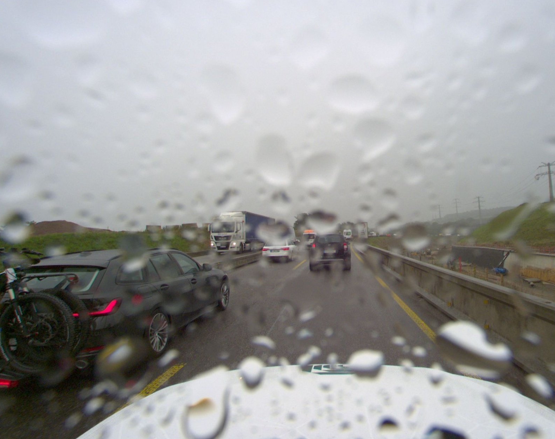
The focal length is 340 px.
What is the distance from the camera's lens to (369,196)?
136ft

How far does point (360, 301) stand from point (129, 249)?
4.80m

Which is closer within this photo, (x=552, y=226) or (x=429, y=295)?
(x=429, y=295)

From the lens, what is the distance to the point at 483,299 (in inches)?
163

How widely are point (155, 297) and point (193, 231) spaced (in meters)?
52.6

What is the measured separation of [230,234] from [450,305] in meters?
27.8

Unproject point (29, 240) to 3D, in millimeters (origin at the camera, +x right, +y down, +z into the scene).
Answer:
(-17401, 1570, 27164)

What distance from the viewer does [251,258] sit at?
778 inches

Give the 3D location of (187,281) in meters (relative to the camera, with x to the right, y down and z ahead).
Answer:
(-1.42, 1.00, 5.80)

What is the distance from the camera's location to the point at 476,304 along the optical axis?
4527mm

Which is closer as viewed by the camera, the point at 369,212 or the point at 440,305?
the point at 440,305

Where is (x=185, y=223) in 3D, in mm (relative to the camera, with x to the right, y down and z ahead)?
(-15227, 800, 61297)

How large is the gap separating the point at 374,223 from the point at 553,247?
1551 inches

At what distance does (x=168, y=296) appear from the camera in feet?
16.4

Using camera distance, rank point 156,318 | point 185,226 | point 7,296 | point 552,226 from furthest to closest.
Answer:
1. point 552,226
2. point 185,226
3. point 156,318
4. point 7,296

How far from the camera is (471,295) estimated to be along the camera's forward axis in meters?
4.66

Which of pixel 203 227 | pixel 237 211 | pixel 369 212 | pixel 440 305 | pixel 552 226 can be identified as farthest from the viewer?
pixel 552 226

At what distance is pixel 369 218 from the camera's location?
137ft

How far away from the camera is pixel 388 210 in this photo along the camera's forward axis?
41.0 m

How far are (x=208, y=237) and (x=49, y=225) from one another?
19900 millimetres

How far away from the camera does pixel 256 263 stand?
65.2 ft

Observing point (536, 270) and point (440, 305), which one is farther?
point (536, 270)

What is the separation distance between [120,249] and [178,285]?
3.15 ft
